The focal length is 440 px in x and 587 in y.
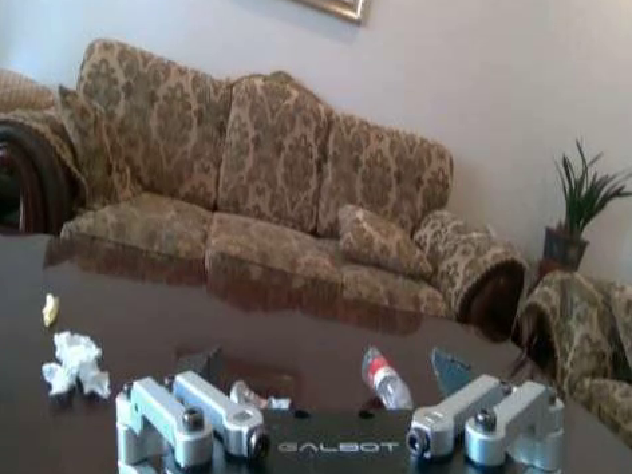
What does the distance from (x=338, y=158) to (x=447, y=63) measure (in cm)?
94.2

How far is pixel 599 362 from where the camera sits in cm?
172.8

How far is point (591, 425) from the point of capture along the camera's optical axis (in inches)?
47.03

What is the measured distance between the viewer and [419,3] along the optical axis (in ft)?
8.801

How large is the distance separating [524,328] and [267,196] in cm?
134.2

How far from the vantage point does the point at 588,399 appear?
5.371 feet

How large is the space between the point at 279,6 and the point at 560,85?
1.926 metres

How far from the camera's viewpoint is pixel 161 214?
188.7cm

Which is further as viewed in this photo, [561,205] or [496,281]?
[561,205]

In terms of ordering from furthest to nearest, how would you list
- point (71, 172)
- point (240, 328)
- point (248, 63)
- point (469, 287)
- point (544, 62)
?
point (544, 62), point (248, 63), point (469, 287), point (71, 172), point (240, 328)

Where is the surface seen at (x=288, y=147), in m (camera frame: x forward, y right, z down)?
(2.375, -0.153, -0.369)

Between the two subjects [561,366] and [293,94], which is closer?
[561,366]

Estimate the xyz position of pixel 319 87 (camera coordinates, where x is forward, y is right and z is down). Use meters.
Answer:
(2.668, 0.018, -0.695)

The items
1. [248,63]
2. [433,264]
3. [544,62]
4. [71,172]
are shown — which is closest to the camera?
[71,172]

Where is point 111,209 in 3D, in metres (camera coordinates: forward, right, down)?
(1.756, -0.842, -0.086)

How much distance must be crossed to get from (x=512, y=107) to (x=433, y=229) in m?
1.031

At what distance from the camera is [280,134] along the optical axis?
236.1 centimetres

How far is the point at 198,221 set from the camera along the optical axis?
79.29 inches

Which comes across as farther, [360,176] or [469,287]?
[360,176]

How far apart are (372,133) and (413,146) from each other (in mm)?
247

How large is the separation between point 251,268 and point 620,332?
145.4 cm

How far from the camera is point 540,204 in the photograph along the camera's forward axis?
3070mm

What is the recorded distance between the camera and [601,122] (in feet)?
10.004
